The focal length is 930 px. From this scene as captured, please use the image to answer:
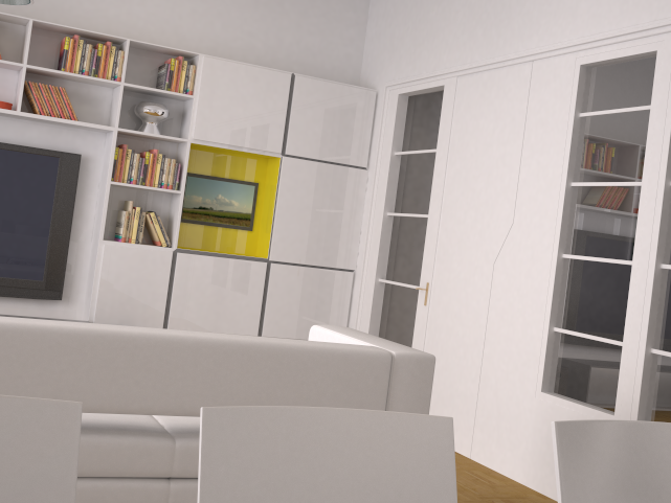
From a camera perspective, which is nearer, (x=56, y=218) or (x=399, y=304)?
(x=56, y=218)

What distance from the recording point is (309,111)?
723 cm

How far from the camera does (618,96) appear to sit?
4891 millimetres

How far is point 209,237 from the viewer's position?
7285 mm

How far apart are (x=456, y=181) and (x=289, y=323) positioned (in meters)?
1.89

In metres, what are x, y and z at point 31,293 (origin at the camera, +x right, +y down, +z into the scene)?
(-2.17, 0.30, 6.71)

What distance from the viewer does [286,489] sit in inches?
61.2

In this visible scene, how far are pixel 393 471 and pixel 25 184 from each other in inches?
219

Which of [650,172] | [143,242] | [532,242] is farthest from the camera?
[143,242]

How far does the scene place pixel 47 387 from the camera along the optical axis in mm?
2859

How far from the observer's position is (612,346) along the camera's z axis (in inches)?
187

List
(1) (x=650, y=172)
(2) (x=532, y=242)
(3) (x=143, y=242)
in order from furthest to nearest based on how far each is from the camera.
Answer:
(3) (x=143, y=242) > (2) (x=532, y=242) > (1) (x=650, y=172)

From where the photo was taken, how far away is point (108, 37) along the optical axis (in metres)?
6.64

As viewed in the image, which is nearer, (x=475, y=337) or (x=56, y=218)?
(x=475, y=337)

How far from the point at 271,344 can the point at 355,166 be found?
174 inches

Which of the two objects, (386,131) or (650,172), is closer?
(650,172)

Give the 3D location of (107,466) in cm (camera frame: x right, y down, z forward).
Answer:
(-72, 68, 296)

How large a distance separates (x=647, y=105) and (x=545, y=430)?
5.99 feet

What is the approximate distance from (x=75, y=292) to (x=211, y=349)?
13.5 ft

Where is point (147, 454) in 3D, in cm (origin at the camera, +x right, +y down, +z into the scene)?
(-60, 65, 300)

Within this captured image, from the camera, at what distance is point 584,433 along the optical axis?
1.84 meters

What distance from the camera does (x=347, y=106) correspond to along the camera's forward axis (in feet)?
24.2

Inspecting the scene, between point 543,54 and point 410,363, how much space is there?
9.07ft
